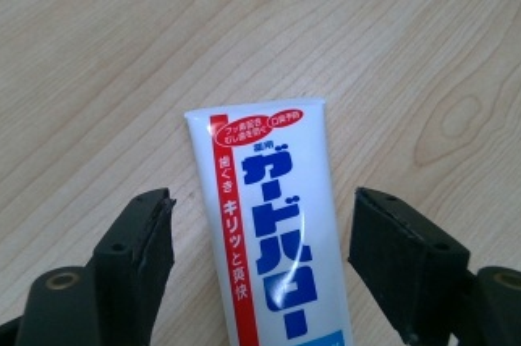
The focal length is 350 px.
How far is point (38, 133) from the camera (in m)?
0.161
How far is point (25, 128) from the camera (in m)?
0.161
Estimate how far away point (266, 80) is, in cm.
16.4
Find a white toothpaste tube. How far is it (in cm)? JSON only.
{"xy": [259, 141], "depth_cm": 14.4}
